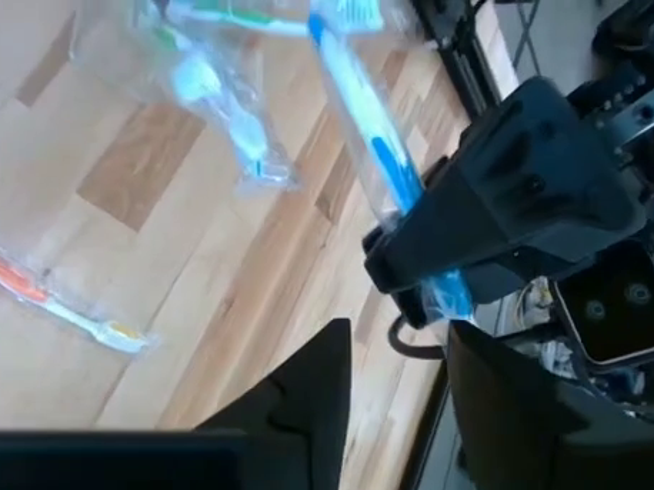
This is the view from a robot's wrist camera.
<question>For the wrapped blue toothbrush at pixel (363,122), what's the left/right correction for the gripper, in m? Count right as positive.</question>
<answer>-0.008</answer>
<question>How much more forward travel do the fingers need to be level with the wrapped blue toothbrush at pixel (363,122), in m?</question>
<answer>0.060</answer>
